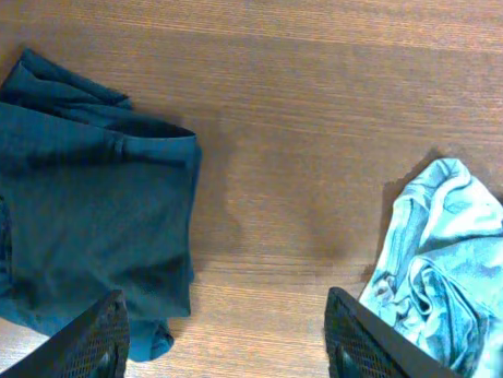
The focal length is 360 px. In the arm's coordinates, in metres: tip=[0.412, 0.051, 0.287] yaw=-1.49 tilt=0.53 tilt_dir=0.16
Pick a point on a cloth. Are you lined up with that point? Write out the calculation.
Cloth: at (471, 288)
Where the gripper would land: (239, 231)
Gap right in the image ≈ 0.245 m
Gap up in the image ≈ -0.056 m
Image right, in the arm's axes = (cos(yaw), sin(yaw)) = (cos(-1.49), sin(-1.49)) = (0.081, -0.997)
Image up, in the arm's axes = (-sin(yaw), cos(yaw)) = (0.997, 0.081)
Move = gap right × image right + gap up × image up = 0.245 × (0.081, -0.997) + (-0.056) × (0.997, 0.081) = (-0.036, -0.249) m
New position = tip + move = (0.412, 0.051) + (-0.036, -0.249) = (0.376, -0.198) m
Distance to move = √((-0.036)² + (-0.249)²) = 0.252 m
Lined up (within 0.02 m)? 0.252 ≥ 0.02, so no
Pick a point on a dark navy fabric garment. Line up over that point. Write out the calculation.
Dark navy fabric garment: at (55, 226)
Where the gripper would land: (239, 231)
Gap right in the image ≈ -0.165 m
Gap up in the image ≈ 0.006 m
Image right, in the arm's axes = (cos(yaw), sin(yaw)) = (cos(-1.49), sin(-1.49)) = (0.081, -0.997)
Image up, in the arm's axes = (-sin(yaw), cos(yaw)) = (0.997, 0.081)
Move = gap right × image right + gap up × image up = -0.165 × (0.081, -0.997) + 0.006 × (0.997, 0.081) = (-0.007, 0.165) m
New position = tip + move = (0.412, 0.051) + (-0.007, 0.165) = (0.405, 0.216) m
Distance to move = √((-0.007)² + 0.165²) = 0.165 m
Already lined up (within 0.02 m)? 0.165 ≥ 0.02, so no
